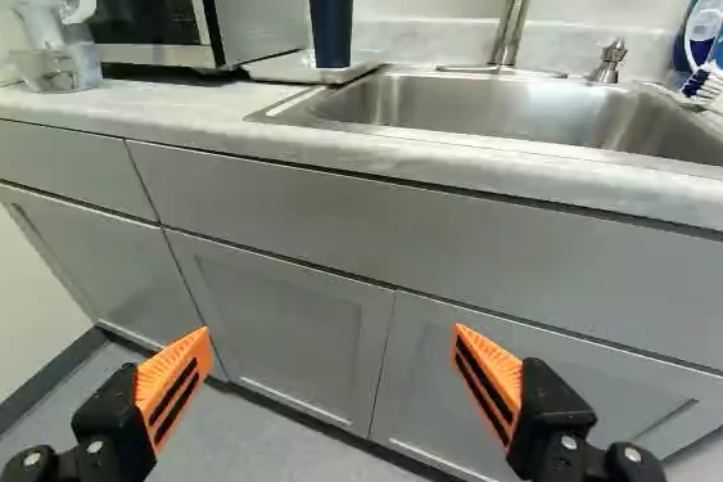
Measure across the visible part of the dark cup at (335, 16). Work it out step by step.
True span ~ 7.5 cm
Edge pixels: (311, 16), (351, 16)
Span in pixels = 351 - 311 = 40 px
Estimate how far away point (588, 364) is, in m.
0.400
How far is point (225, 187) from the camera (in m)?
0.452
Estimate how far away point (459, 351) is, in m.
0.171
